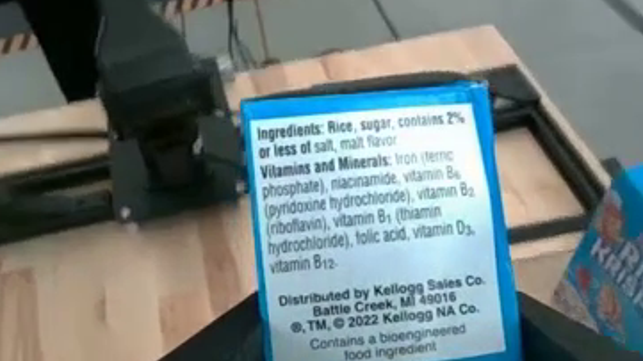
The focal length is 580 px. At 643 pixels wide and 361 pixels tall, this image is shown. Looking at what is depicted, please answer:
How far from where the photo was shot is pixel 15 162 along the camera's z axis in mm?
591

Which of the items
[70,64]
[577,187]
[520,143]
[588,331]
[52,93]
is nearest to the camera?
[588,331]

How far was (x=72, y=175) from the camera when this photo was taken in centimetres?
56.4

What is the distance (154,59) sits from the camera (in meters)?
0.46

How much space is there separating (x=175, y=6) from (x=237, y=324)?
7.778ft

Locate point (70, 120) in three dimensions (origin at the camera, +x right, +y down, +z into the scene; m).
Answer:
(-0.273, -0.065, 0.634)

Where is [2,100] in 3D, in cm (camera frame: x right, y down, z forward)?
(-104.9, -26.2, 192.1)

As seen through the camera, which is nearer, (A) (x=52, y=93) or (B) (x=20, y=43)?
(A) (x=52, y=93)

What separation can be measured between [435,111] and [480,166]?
0.01 m

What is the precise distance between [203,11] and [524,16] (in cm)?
124.0

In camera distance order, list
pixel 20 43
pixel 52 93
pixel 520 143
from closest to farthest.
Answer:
pixel 520 143 < pixel 52 93 < pixel 20 43

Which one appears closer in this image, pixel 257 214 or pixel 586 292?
pixel 257 214

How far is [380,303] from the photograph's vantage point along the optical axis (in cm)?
9.1

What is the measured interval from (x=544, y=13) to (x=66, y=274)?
2.15 m

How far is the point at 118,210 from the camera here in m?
0.53

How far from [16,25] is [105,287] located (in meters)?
2.05

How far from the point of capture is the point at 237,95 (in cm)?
66.2

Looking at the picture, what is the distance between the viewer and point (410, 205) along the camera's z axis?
95mm

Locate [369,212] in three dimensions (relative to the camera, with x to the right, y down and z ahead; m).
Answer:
(0.008, 0.005, 0.094)

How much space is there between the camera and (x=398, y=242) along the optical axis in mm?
93

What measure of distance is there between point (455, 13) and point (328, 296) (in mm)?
2314

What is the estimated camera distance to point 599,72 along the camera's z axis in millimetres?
1993

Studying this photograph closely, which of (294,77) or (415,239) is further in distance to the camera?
(294,77)
